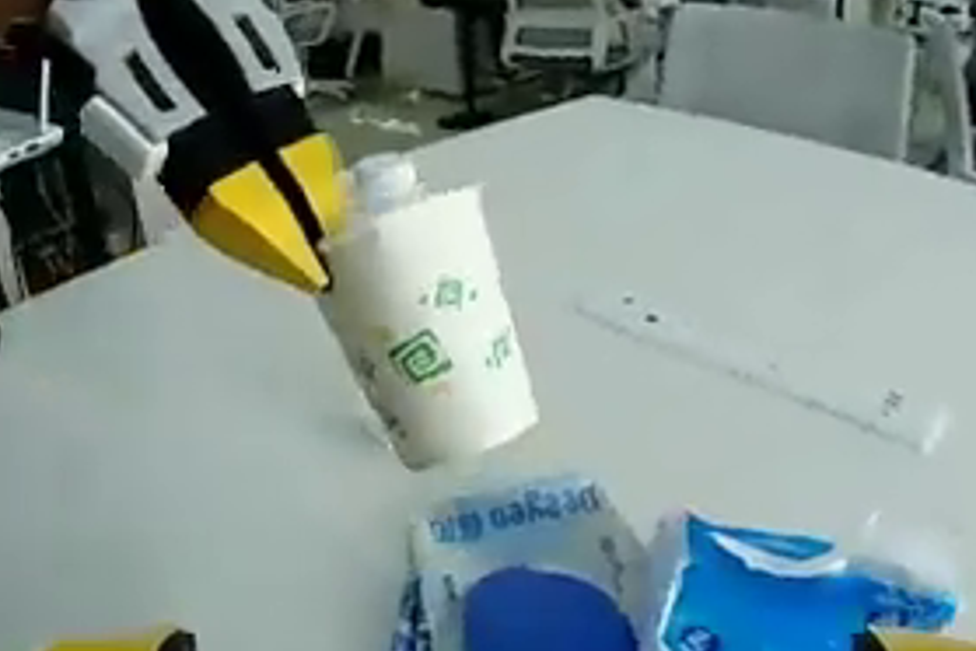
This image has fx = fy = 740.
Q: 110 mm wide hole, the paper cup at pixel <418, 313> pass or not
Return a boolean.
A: True
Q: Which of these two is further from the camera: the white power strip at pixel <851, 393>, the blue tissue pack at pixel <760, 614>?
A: Of the pair the white power strip at pixel <851, 393> and the blue tissue pack at pixel <760, 614>, the one farther out is the white power strip.
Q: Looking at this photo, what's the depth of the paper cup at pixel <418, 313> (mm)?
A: Looking through the camera, the paper cup at pixel <418, 313> is about 231 mm away.
